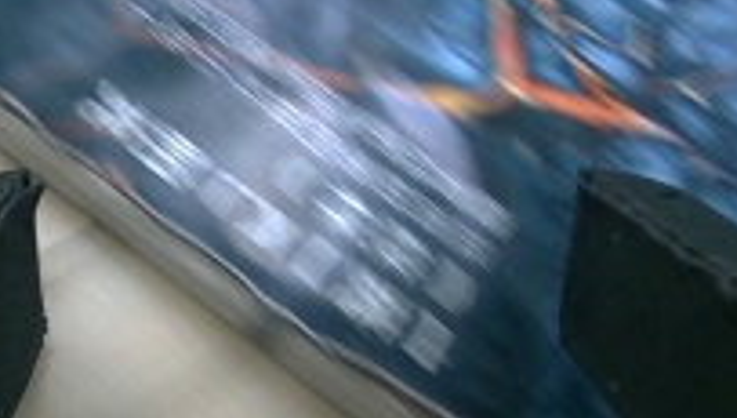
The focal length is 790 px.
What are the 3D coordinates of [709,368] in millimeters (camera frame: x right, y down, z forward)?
(29, 14, 75)

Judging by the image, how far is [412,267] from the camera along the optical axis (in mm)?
99

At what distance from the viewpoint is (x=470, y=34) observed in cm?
11.9

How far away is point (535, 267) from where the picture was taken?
0.10 metres

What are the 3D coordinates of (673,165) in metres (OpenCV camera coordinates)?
(0.042, -0.006, 0.119)

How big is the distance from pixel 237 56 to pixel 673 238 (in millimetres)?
56

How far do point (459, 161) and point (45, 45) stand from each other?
5.6 centimetres

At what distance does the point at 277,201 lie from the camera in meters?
0.10

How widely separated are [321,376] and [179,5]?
0.176 feet

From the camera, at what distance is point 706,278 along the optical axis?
75 millimetres

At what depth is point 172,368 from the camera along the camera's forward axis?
0.11 meters

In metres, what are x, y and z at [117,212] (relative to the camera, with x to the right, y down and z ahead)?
(-0.031, 0.001, 0.095)

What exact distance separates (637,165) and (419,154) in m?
0.03

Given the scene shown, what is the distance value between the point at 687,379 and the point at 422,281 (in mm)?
31

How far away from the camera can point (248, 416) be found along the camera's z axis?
0.11 m

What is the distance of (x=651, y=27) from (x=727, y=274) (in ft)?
0.23

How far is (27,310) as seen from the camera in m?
0.08

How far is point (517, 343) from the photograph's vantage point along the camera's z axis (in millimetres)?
99
